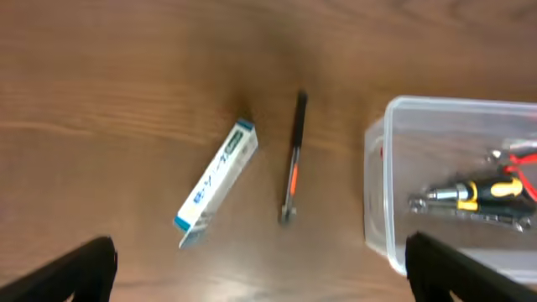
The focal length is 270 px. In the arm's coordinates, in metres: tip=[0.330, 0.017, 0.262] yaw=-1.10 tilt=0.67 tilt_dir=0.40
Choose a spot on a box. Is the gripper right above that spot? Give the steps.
Box: at (196, 212)
Spot straight below the gripper: (257, 219)
Offset right in the image ≈ -0.065 m
Offset up in the image ≈ 0.009 m
Image right, in the arm's axes = (cos(yaw), sin(yaw)) = (cos(-1.10), sin(-1.10)) = (0.454, -0.891)
Image up, in the arm's axes = (-sin(yaw), cos(yaw)) = (0.891, 0.454)
Move = offset right × image right + offset up × image up = -0.065 × (0.454, -0.891) + 0.009 × (0.891, 0.454) = (-0.021, 0.062) m
New position = tip + move = (0.330, 0.017) + (-0.021, 0.062) = (0.309, 0.079) m
Length of the move = √((-0.021)² + 0.062²) = 0.065 m
Lined up (within 0.02 m)? 0.065 ≥ 0.02, so no
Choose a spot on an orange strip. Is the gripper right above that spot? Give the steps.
Orange strip: at (295, 169)
Spot straight below the gripper: (257, 219)
Offset right in the image ≈ 0.049 m
Offset up in the image ≈ 0.066 m
Image right, in the arm's axes = (cos(yaw), sin(yaw)) = (cos(-1.10), sin(-1.10)) = (0.454, -0.891)
Image up, in the arm's axes = (-sin(yaw), cos(yaw)) = (0.891, 0.454)
Move = offset right × image right + offset up × image up = 0.049 × (0.454, -0.891) + 0.066 × (0.891, 0.454) = (0.081, -0.014) m
New position = tip + move = (0.330, 0.017) + (0.081, -0.014) = (0.411, 0.003) m
Length of the move = √(0.081² + (-0.014)²) = 0.082 m
Lined up (within 0.02 m)? 0.082 ≥ 0.02, so no
